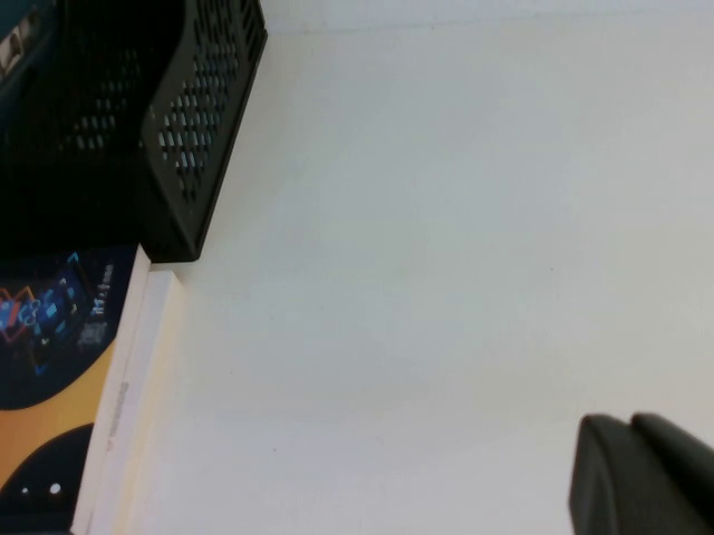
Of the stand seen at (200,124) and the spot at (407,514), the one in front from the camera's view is the spot at (407,514).
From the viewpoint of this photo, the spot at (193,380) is 38.2 centimetres away.
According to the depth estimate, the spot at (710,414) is 34.7 centimetres from the camera.
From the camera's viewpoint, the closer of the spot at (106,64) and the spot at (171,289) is the spot at (171,289).
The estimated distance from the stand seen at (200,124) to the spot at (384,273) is 15.8 centimetres.
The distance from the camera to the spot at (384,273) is 41.7 centimetres.
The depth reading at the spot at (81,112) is 52.2 centimetres.
